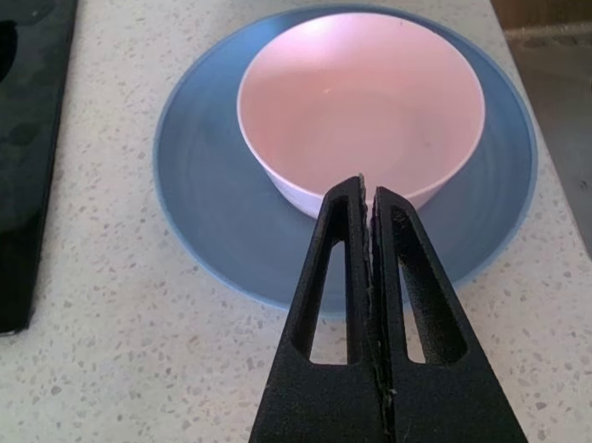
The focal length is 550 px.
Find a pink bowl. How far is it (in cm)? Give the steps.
Location: (359, 103)
Endpoints: (354, 13), (365, 175)
Size in pixels = √((365 - 354)² + (175 - 13)²) = 162 px
True size ≈ 8.5 cm
Depth = focal length × true size / size in pixels = 550 × 8.5 / 162 = 28.9 cm
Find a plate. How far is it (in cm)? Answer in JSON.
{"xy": [205, 192], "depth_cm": 26.9}
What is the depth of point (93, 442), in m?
0.230
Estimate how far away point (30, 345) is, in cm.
24.9
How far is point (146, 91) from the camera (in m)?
0.319
